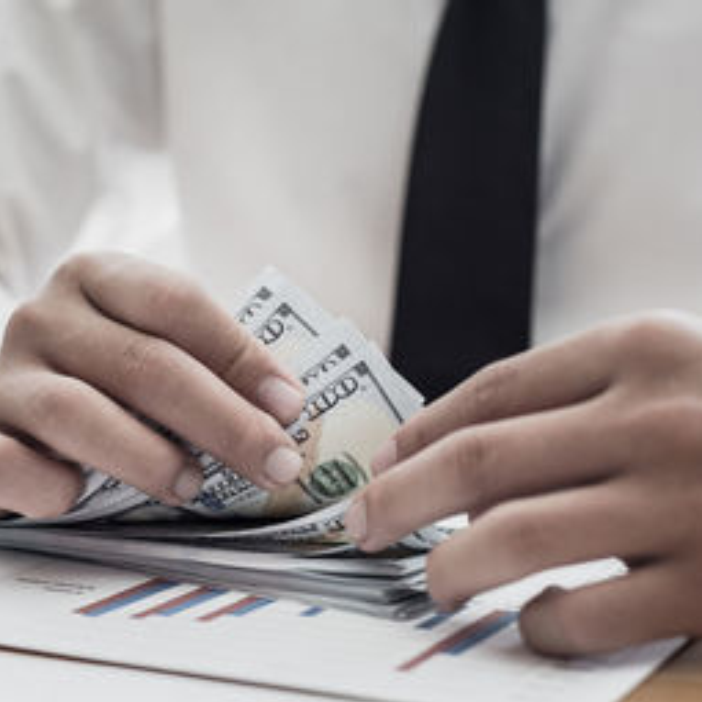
- Distance (the stack of banknotes at 254,513, the us dollar bill at 317,430): 4.5 cm
- width of the us dollar bill at 317,430: 6.9 cm
- viewer distance to the white paper document at 155,623: 62.6 cm
- estimated depth of the stack of banknotes at 254,513: 69.5 cm
